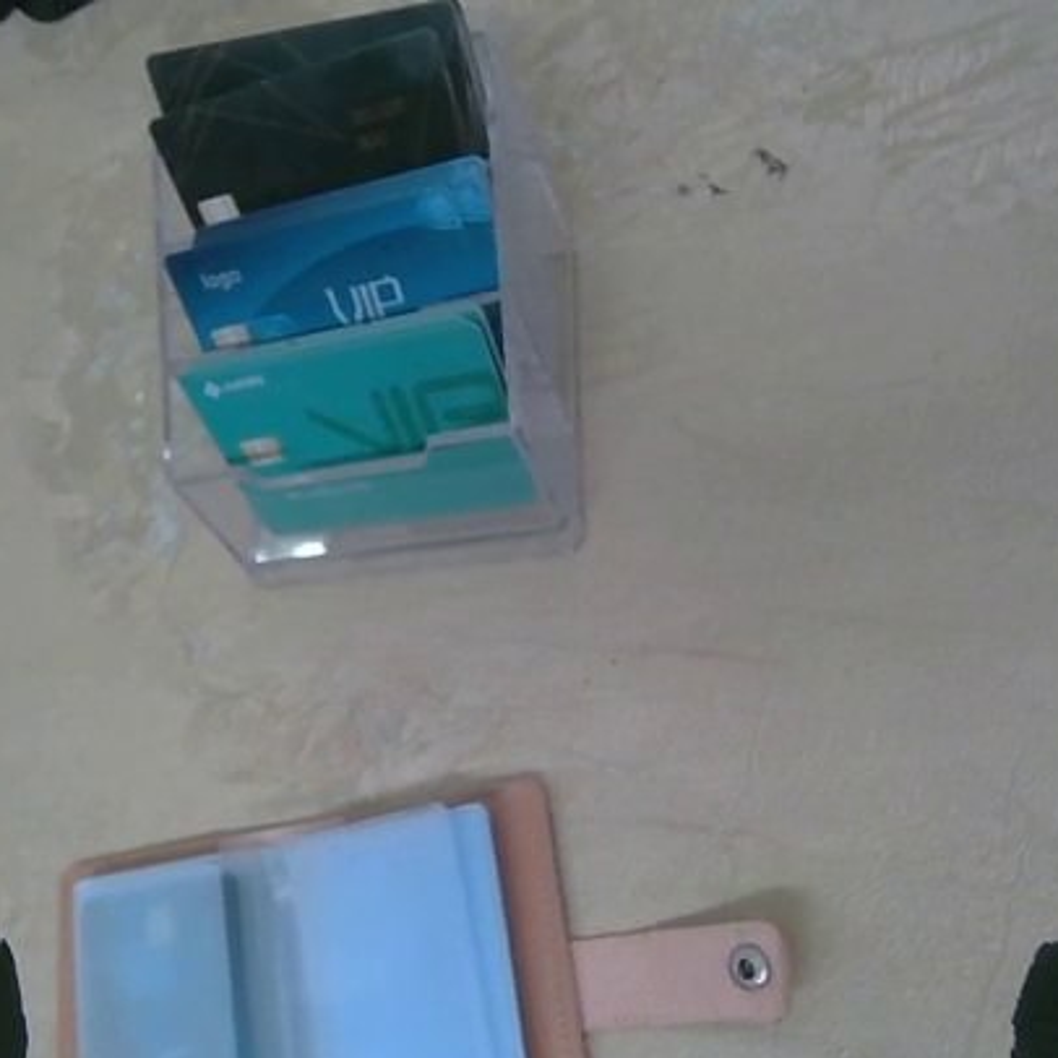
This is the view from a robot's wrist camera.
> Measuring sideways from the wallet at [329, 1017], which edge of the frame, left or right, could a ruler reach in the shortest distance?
left
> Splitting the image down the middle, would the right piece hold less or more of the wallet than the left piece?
less
